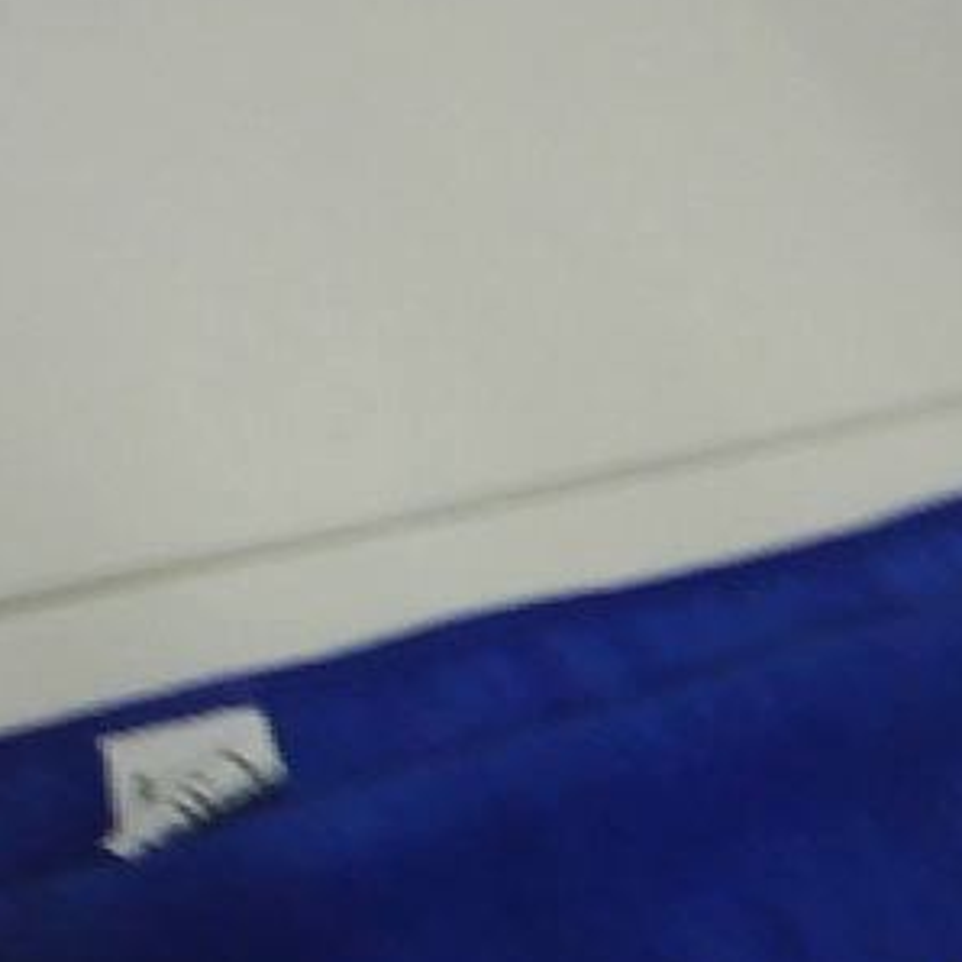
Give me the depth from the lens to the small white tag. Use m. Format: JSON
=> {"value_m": 0.245}
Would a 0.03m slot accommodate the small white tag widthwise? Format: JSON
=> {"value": true}
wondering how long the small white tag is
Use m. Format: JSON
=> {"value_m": 0.027}
